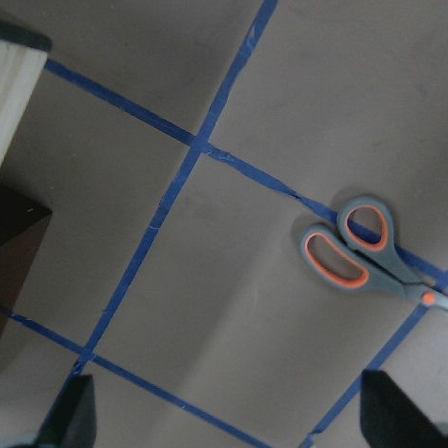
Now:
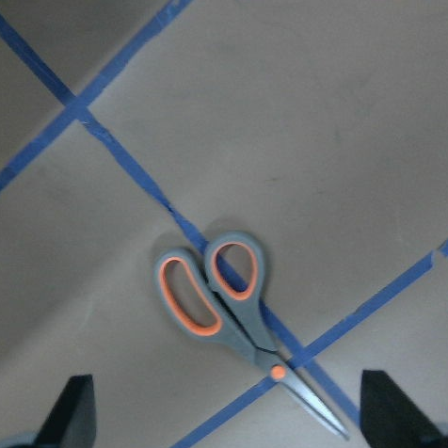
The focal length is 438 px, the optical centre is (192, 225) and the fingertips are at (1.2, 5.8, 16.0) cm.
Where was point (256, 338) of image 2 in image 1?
[401, 276]
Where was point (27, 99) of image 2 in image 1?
[160, 151]
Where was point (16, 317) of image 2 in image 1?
[201, 315]
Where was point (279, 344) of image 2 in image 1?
[421, 275]
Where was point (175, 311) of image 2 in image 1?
[326, 275]
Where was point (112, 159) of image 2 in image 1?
[238, 173]
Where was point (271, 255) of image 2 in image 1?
[393, 206]
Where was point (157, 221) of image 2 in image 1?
[289, 209]
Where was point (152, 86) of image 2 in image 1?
[253, 106]
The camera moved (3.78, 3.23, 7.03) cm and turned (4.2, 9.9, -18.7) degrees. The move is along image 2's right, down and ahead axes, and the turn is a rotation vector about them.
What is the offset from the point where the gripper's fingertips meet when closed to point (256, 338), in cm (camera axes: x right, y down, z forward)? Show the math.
Match in image 1: (401, 276)
Lens distortion: small
With the camera's turn undone = (401, 276) rotated by (-4.2, -9.9, 18.7) degrees = (288, 354)
Disparity in x = 288 − 256 = 32 px
Pixels from centre = 288 − 192 = 96 px
Depth = (focal length × move right − pixels from centre × move ahead) / disparity = (438 × 3.78 − 96 × 7.03) / 32 = (1655.64 − 674.88) / 32 = 980.76 / 32 = 30.6 cm
Right of the camera = (x − centre x) × depth / focal length = (256 − 192) × 30.6 / 438 = 4.5 cm
Down from the camera = (y − centre y) × depth / focal length = (338 − 225) × 30.6 / 438 = 7.9 cm
Offset = (right, down, depth) − fingertips = (4.5, 7.9, 30.6) − (1.2, 5.8, 16.0) = (3.3, 2.1, 14.6) cm
Between the fingers? no
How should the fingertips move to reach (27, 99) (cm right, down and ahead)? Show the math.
Match in image 1: (160, 151)
Lens distortion: small
With the camera's turn undone = (160, 151) rotated by (-4.2, -9.9, 18.7) degrees = (105, 163)
Disparity in x = 105 − 27 = 78 px
Pixels from centre = 105 − 192 = -87 px
Depth = (focal length × move right − pixels from centre × move ahead) / disparity = (438 × 3.78 − (-87) × 7.03) / 78 = (1655.64 − (-611.61)) / 78 = 2267.25 / 78 = 29.1 cm
Right of the camera = (x − centre x) × depth / focal length = (27 − 192) × 29.1 / 438 = -11.0 cm
Down from the camera = (y − centre y) × depth / focal length = (99 − 225) × 29.1 / 438 = -8.4 cm
Offset = (right, down, depth) − fingertips = (-11.0, -8.4, 29.1) − (1.2, 5.8, 16.0) = (-12.2, -14.2, 13.1) cm
Between the fingers? no
